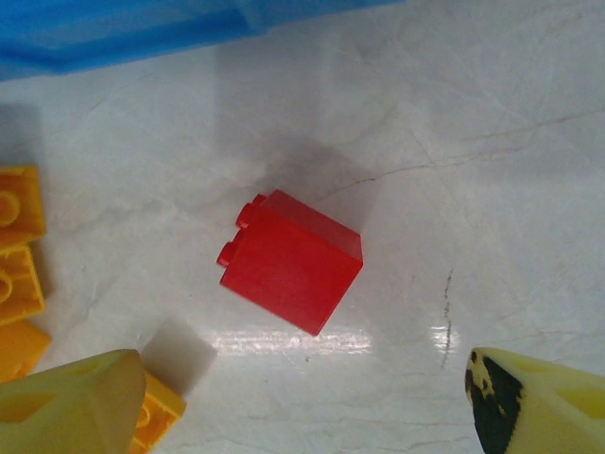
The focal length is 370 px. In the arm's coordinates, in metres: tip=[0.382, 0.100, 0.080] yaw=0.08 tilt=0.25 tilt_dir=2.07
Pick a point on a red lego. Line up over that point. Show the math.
Red lego: pixel (293, 260)
Where the gripper would land: (313, 309)
Gap right in the image ≈ -0.007 m
Gap up in the image ≈ 0.017 m
Image right, in the arm's axes = (cos(yaw), sin(yaw)) = (cos(0.08), sin(0.08)) = (0.997, 0.080)
Image up, in the arm's axes = (-sin(yaw), cos(yaw)) = (-0.080, 0.997)
Move = gap right * image right + gap up * image up = -0.007 * (0.997, 0.080) + 0.017 * (-0.080, 0.997) = (-0.008, 0.016) m
Target = tip + move = (0.382, 0.100) + (-0.008, 0.016) = (0.374, 0.116) m
Length of the move = sqrt((-0.008)^2 + 0.016^2) = 0.018 m
Lined up already (within 0.02 m)? 0.018 < 0.02, so yes
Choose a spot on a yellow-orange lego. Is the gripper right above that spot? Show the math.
Yellow-orange lego: pixel (22, 213)
Where the gripper would land: (313, 309)
Gap right in the image ≈ -0.126 m
Gap up in the image ≈ 0.027 m
Image right, in the arm's axes = (cos(yaw), sin(yaw)) = (cos(0.08), sin(0.08)) = (0.997, 0.080)
Image up, in the arm's axes = (-sin(yaw), cos(yaw)) = (-0.080, 0.997)
Move = gap right * image right + gap up * image up = -0.126 * (0.997, 0.080) + 0.027 * (-0.080, 0.997) = (-0.128, 0.017) m
Target = tip + move = (0.382, 0.100) + (-0.128, 0.017) = (0.254, 0.117) m
Length of the move = sqrt((-0.128)^2 + 0.017^2) = 0.129 m
Lined up (within 0.02 m)? 0.129 >= 0.02, so no
